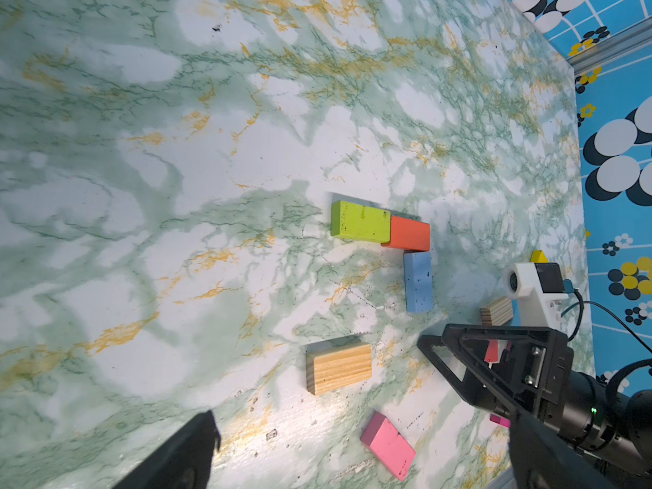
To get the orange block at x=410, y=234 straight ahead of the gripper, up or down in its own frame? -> Down
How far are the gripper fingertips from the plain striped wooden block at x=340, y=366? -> Roughly 6.8 inches
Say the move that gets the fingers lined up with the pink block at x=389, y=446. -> Right by 1.2 inches, down by 7.6 inches
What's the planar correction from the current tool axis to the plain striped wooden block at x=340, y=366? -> Left by 0.5 inches, down by 4.3 inches
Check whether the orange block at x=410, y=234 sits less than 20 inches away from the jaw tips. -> Yes
